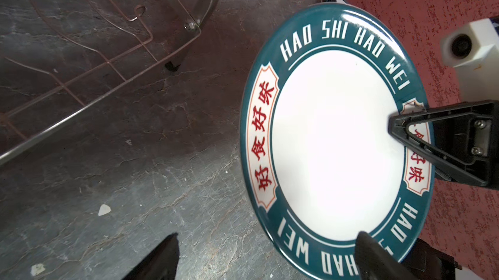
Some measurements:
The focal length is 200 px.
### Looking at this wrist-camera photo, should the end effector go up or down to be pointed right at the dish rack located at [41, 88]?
up

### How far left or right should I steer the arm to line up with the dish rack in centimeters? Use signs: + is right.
-18.5

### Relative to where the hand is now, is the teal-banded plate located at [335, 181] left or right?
right

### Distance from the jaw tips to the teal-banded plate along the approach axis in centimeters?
5.2

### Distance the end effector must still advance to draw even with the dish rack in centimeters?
10.4

